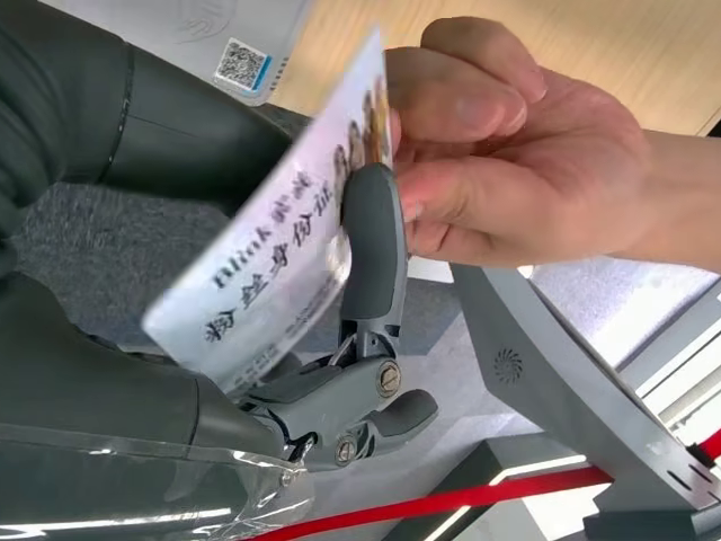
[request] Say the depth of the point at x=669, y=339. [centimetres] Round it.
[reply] Depth: 350 cm.
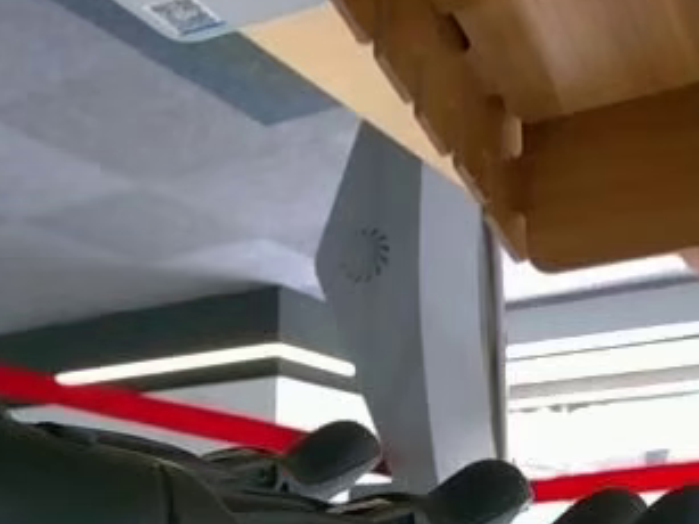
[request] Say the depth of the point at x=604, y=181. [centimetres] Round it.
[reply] Depth: 35 cm.
